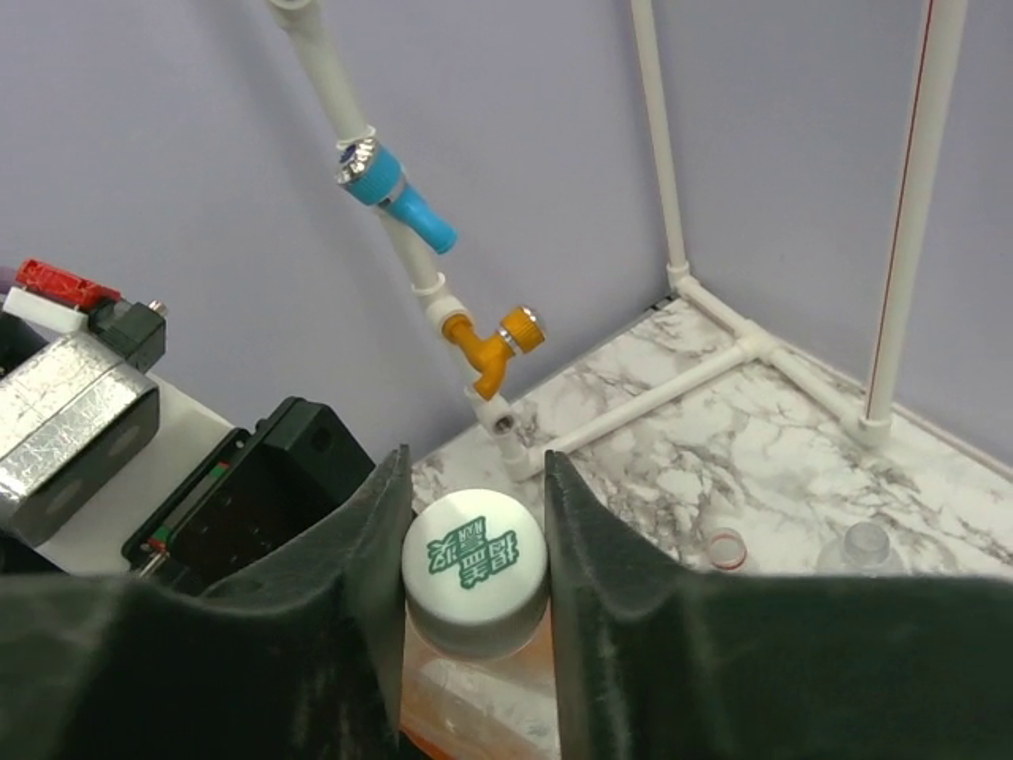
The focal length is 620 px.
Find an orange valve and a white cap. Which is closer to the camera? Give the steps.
Orange valve: pixel (523, 331), depth ≈ 53.0 cm
White cap: pixel (472, 554), depth ≈ 11.1 cm
Comparison: 11.1 < 53.0
Answer: white cap
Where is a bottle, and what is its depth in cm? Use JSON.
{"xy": [863, 553], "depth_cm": 43.2}
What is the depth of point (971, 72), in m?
0.46
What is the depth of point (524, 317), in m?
0.53
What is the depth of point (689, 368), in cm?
86.2
